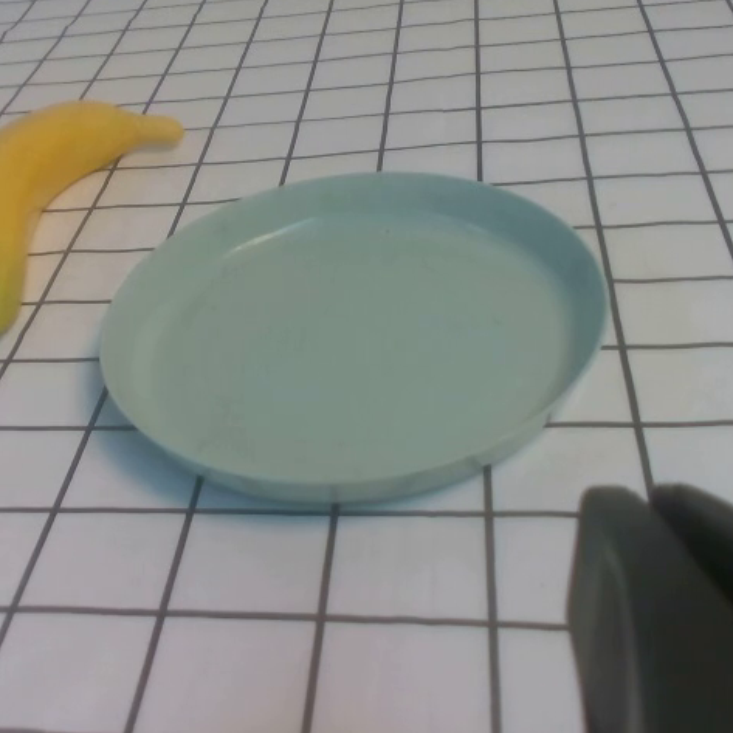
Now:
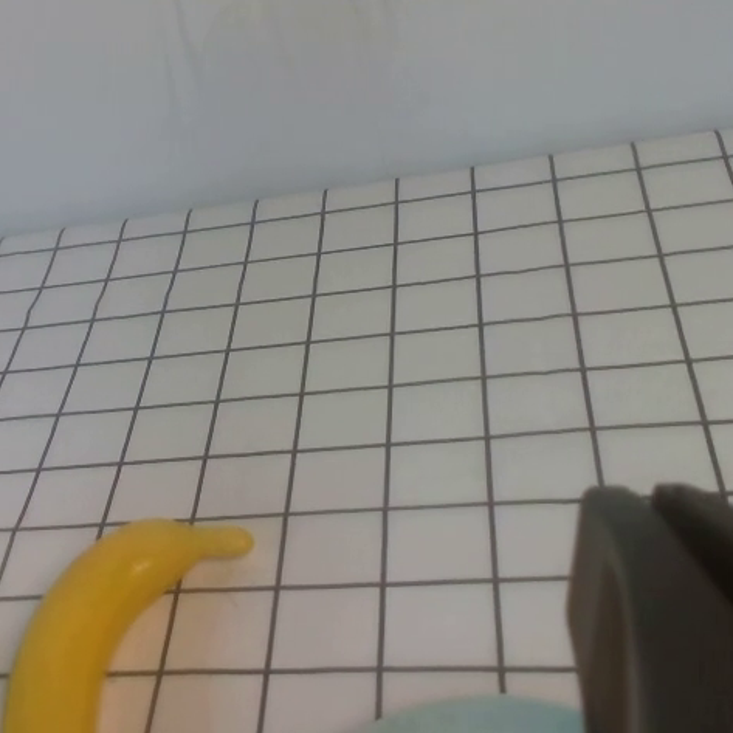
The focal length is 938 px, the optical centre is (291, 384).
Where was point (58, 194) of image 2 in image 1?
out of view
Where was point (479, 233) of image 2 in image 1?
out of view
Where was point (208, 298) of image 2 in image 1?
[166, 21]
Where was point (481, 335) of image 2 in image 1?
[398, 33]
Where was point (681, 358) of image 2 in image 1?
[560, 37]
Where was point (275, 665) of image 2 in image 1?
[189, 202]
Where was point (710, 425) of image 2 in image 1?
[575, 69]
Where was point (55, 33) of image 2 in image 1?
out of view
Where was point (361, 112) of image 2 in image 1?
out of view
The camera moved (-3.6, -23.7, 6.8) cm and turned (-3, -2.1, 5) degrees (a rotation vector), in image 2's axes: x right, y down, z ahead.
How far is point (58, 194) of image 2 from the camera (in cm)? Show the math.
Match in image 1: out of view, so can't triangulate
Depth by eye ≈ 69.6 cm
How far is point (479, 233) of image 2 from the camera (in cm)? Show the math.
Match in image 1: out of view, so can't triangulate
Depth by eye ≈ 59.5 cm
